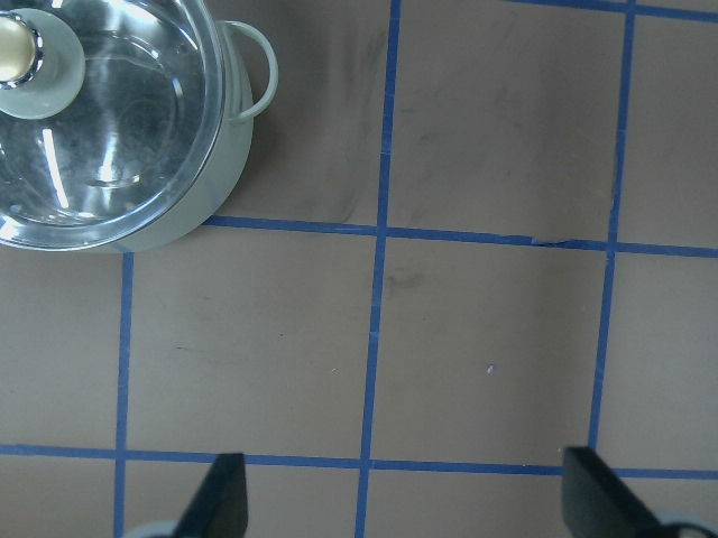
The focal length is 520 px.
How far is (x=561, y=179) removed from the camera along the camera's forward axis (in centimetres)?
52.0

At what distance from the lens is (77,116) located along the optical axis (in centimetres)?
38.4

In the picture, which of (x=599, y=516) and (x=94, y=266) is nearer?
(x=599, y=516)

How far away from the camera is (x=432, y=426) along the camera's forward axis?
53.1 centimetres

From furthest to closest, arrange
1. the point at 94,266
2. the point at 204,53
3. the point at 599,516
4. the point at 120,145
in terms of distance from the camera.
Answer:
1. the point at 94,266
2. the point at 120,145
3. the point at 204,53
4. the point at 599,516

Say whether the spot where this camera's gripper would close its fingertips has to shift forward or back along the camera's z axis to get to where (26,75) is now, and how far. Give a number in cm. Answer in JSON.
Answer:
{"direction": "forward", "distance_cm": 14.2}

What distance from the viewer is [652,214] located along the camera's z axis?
20.80 inches

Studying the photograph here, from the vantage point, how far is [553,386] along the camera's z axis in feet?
1.756

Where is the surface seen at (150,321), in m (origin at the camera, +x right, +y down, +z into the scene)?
(-0.210, 0.054, 0.507)

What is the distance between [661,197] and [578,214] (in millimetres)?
89

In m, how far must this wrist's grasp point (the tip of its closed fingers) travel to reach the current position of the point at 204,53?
0.322

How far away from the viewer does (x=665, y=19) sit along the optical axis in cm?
51.5

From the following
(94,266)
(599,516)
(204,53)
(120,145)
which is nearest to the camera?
(599,516)

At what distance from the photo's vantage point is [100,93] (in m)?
0.392

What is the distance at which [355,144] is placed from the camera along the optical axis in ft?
1.660

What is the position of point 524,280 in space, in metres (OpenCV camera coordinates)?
(0.161, 0.015, 0.525)

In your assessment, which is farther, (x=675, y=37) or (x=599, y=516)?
(x=675, y=37)

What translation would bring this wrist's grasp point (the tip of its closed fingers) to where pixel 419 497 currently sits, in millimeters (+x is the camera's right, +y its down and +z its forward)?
(44, 179, 375)

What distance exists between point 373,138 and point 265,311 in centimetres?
20.0

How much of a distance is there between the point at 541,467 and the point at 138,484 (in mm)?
412

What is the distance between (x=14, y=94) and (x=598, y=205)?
19.63 inches

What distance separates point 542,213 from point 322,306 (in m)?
0.240

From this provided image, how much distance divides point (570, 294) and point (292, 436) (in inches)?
12.50

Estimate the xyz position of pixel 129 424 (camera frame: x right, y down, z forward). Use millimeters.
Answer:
(-234, 158, 513)

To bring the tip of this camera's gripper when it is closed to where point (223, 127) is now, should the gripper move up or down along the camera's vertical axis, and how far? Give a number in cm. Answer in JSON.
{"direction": "up", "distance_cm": 16.0}

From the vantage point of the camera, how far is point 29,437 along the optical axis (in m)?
0.508
